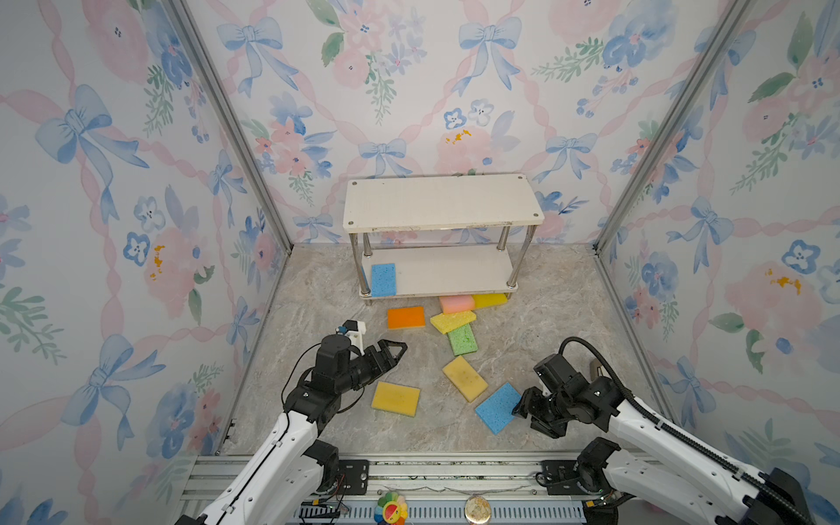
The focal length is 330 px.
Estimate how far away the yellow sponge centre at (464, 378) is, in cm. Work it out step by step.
Edges: (448, 362), (481, 394)
True size ≈ 12.1 cm
Size in the image = √((481 - 448)² + (394 - 362)²) = 46 px
Depth = focal length × true size / size in the image = 330 × 12.1 / 46 = 86.8 cm
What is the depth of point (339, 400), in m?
0.615
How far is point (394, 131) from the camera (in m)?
0.940
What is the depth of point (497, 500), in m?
0.726
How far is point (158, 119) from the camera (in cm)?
65.5
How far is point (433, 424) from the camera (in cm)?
83.5
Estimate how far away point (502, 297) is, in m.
1.062
